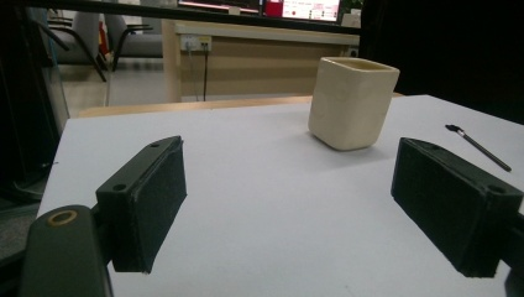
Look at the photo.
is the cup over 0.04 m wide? yes
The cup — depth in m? Approximately 0.324 m.
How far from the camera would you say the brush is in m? About 0.423 m from the camera.
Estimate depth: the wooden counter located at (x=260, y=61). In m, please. Roughly 1.694 m from the viewpoint.
